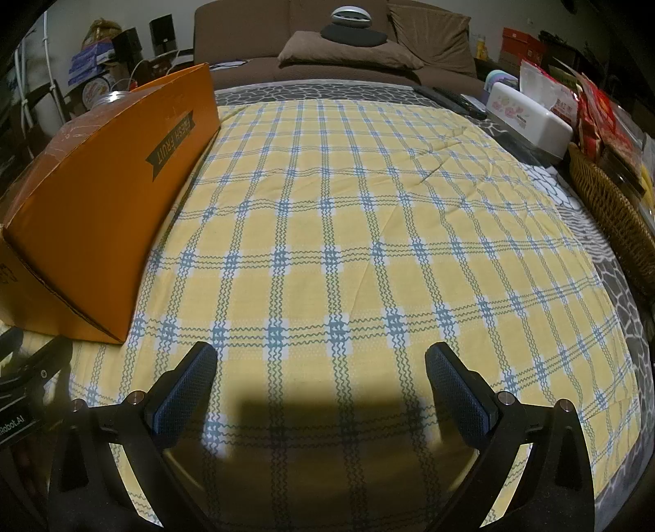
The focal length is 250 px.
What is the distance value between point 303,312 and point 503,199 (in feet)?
0.692

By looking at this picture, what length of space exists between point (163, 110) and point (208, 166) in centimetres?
8.4

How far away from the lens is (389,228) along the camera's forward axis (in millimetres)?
157

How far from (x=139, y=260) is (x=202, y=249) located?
43 millimetres

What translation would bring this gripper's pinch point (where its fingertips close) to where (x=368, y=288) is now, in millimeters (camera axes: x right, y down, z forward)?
(23, -28, 2)

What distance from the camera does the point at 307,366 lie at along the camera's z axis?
0.106m

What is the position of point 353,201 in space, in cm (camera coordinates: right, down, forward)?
(2.2, -4.9, 17.2)

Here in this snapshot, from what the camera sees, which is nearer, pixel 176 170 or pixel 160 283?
pixel 160 283

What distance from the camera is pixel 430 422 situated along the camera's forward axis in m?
0.088

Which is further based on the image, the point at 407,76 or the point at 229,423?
the point at 407,76

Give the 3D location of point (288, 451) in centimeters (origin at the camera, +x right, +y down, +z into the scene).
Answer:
(-1.3, 7.3, 8.2)

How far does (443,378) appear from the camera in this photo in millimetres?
85

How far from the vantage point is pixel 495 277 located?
0.441 ft

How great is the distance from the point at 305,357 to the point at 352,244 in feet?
0.238

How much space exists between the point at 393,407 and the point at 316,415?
0.033m

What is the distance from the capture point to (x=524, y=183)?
0.683 ft

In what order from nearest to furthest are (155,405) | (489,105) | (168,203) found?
(155,405) → (168,203) → (489,105)

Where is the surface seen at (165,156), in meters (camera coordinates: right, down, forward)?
(-0.117, -0.086, 0.148)

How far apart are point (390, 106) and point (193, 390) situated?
16.83 inches

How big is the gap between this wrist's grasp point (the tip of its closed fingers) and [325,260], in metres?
0.044

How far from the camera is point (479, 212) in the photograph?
17.2cm

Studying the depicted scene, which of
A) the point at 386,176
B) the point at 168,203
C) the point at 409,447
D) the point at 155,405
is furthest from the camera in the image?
the point at 386,176

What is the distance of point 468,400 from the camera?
0.215ft

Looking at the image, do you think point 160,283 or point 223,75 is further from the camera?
point 223,75

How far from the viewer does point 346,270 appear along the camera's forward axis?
0.451 feet

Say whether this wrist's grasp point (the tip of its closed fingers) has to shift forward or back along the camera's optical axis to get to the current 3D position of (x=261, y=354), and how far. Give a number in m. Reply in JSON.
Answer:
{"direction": "back", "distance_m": 0.020}

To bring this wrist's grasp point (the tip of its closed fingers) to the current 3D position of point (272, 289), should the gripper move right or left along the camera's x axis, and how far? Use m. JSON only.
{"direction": "left", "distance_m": 0.027}
